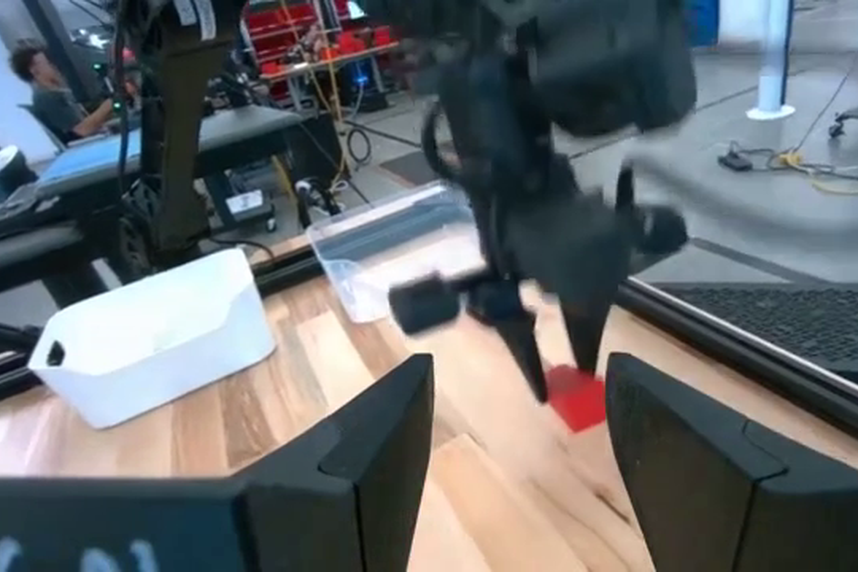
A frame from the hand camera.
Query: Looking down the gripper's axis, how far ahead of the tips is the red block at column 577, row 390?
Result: Roughly 21 centimeters ahead of the tips.
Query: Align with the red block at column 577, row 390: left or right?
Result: Confirmed: right.
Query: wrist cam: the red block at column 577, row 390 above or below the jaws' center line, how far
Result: 13 centimeters down in the tool frame.
